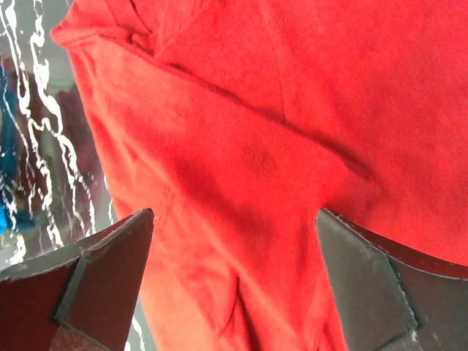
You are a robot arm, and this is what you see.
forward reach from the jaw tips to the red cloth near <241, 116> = 1.9 inches
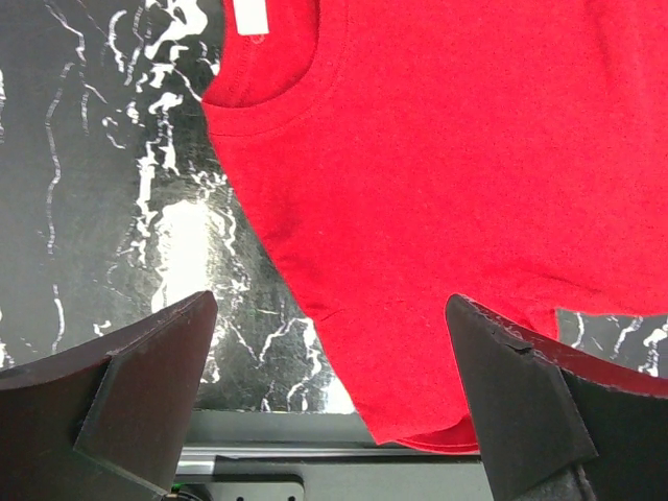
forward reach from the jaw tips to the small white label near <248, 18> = 8.5 inches
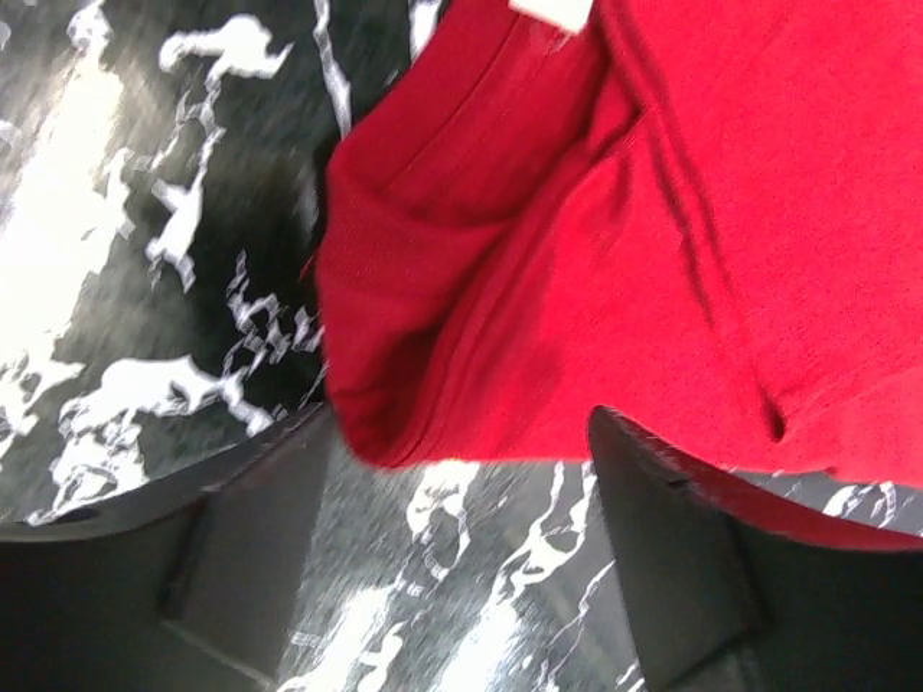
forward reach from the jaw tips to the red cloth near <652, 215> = 1.8 inches
